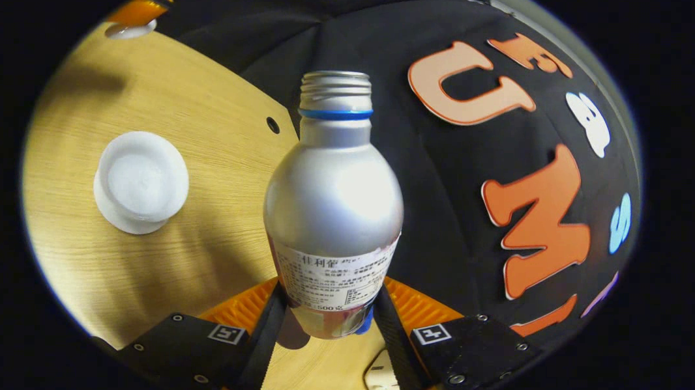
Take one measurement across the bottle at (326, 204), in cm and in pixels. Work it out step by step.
True size ≈ 5.8 cm
Edges: (264, 220), (399, 186)
Apparent size = √((399 - 264)² + (220 - 186)²) = 139 px
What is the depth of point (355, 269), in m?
0.08
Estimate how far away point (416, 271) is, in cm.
44.0
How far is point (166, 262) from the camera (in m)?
0.17
